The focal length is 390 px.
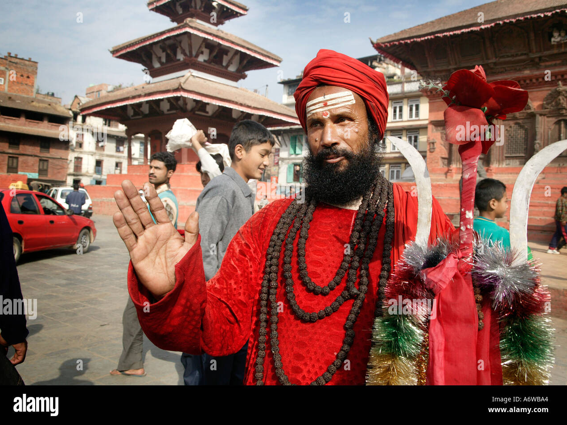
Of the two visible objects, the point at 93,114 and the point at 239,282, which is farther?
the point at 93,114

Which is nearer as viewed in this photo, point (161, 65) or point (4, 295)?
point (4, 295)

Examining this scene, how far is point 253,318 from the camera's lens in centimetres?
166

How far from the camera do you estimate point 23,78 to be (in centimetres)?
3957

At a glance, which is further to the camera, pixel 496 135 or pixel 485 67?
pixel 485 67

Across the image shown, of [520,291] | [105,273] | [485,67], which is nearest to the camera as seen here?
[520,291]

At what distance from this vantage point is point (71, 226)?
33.3 feet

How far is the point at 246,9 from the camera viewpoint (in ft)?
65.0

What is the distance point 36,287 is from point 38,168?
36.2 metres

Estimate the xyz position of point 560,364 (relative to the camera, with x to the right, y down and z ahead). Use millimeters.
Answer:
(2951, 1619, 4177)

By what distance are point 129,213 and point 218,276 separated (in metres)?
0.50

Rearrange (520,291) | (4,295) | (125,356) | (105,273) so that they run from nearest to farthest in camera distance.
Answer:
(520,291)
(4,295)
(125,356)
(105,273)

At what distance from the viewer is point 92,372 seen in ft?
12.5

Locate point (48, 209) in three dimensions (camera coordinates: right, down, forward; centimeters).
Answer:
(-583, -7, 965)

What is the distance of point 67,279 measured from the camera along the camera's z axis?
756 centimetres

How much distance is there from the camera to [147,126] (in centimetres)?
1810

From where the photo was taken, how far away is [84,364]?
4.01 meters

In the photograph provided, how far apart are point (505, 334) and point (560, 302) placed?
6.07 meters

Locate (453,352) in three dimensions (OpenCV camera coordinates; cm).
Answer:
(46, 38, 105)

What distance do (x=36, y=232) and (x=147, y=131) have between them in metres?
10.0

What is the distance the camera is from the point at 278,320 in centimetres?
159

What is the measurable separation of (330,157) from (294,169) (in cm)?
3691

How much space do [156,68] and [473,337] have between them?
20.4 m
